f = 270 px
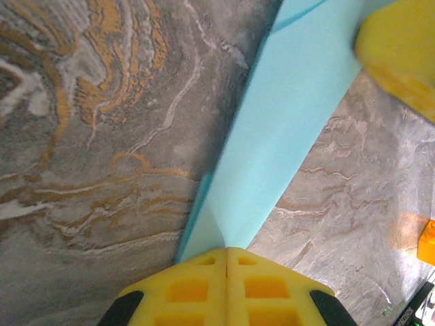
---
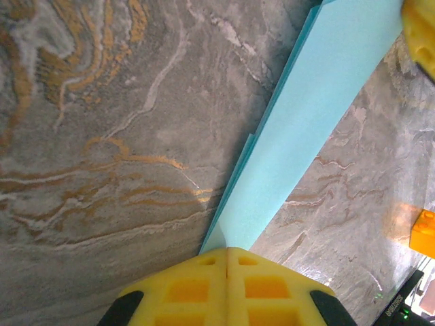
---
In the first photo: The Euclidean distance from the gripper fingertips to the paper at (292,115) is 5.7 centimetres.
